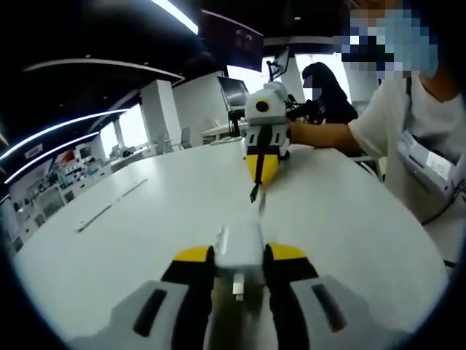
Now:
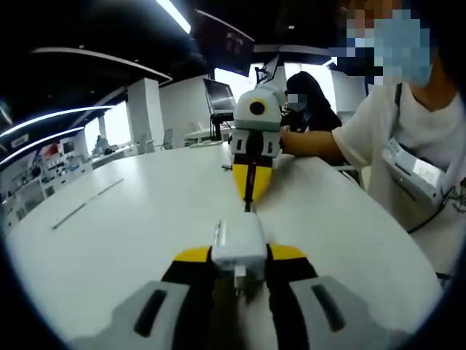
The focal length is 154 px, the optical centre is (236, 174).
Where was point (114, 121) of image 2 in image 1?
[130, 124]
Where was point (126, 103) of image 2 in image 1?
[140, 106]
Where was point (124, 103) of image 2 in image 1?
[138, 105]
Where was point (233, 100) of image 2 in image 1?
[248, 96]
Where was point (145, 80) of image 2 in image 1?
[158, 82]
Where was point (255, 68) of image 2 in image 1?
[267, 62]
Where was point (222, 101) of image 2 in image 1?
[238, 97]
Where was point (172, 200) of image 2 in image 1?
[194, 197]
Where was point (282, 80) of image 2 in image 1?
[296, 72]
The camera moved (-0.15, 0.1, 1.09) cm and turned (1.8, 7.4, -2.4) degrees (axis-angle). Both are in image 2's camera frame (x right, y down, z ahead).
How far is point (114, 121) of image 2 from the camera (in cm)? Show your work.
Same point in image 1: (130, 124)
Lens distortion: too large to triangulate
Estimated depth ≈ 424.1 cm
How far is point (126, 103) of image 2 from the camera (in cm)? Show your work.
Same point in image 1: (140, 106)
Lens distortion: too large to triangulate
Estimated depth ≈ 406.7 cm
